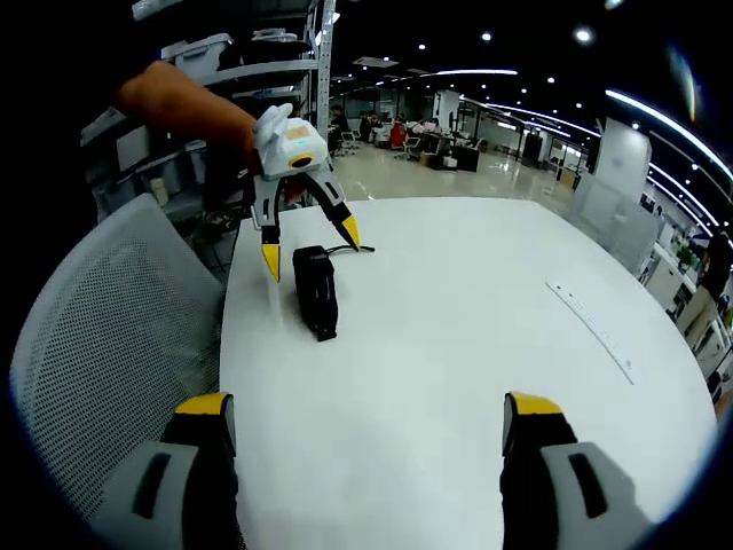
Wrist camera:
Looking at this photo, what's the depth of point x=479, y=304 (inches)? Digits only.
13.7
Compute the depth of point x=293, y=156 in camera coordinates. Measure in inches. Digits only.
8.6
From this vantage point, how far off is point x=386, y=485 (inches)? Digits only.
6.3
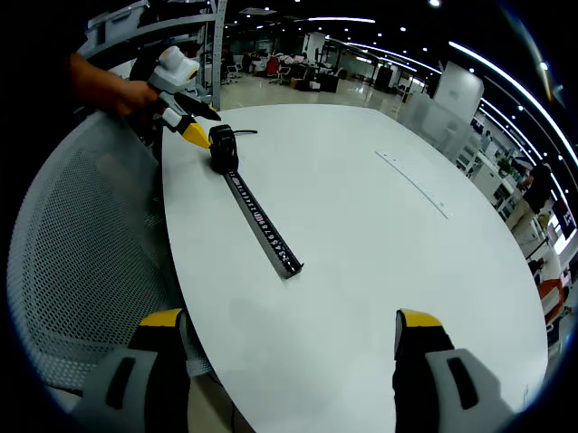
Looking at this photo, what's the depth of point x=288, y=132 (inches)? Digits only.
20.8
Compute the depth of point x=169, y=182 in camera coordinates. Measure in inches. Digits only.
13.2
From this vantage point, how far off is point x=376, y=130 (inches)? Digits only.
27.4
